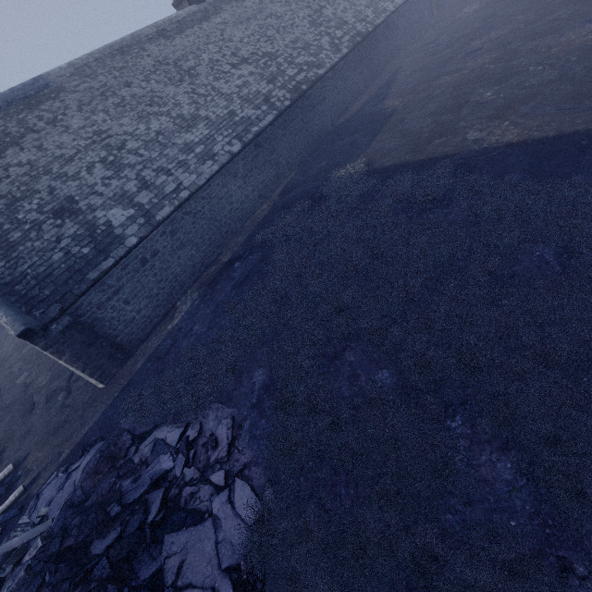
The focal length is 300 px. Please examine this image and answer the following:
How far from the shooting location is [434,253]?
24.8 feet

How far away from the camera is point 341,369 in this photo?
274 inches

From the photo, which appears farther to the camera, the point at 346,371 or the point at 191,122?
the point at 191,122

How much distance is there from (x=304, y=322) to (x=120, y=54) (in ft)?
58.6

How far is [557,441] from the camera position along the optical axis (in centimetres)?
441

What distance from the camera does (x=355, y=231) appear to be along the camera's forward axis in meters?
10.2

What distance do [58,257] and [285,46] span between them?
18.3 meters

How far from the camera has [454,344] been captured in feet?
19.6

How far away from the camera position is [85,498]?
23.5 ft

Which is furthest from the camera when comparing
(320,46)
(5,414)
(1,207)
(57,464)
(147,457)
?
(320,46)

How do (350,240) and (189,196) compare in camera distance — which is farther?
(189,196)

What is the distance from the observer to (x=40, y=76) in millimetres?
13484

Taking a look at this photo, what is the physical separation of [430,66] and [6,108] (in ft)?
76.5

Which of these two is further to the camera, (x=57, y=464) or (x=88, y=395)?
(x=88, y=395)

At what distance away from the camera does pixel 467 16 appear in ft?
78.7

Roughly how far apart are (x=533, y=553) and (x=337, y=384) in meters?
3.85

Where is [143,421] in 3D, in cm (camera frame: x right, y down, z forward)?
(-433, 357, 843)

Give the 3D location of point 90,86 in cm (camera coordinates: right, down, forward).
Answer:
(-971, -989, 1397)

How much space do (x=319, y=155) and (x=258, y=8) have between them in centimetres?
1240

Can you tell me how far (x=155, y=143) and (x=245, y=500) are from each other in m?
14.2

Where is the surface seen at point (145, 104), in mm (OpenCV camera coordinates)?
(-7157, -9095, 14094)

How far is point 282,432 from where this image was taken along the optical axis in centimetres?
604

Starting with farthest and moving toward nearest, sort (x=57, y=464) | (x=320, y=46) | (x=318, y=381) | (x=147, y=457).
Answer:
(x=320, y=46)
(x=57, y=464)
(x=147, y=457)
(x=318, y=381)
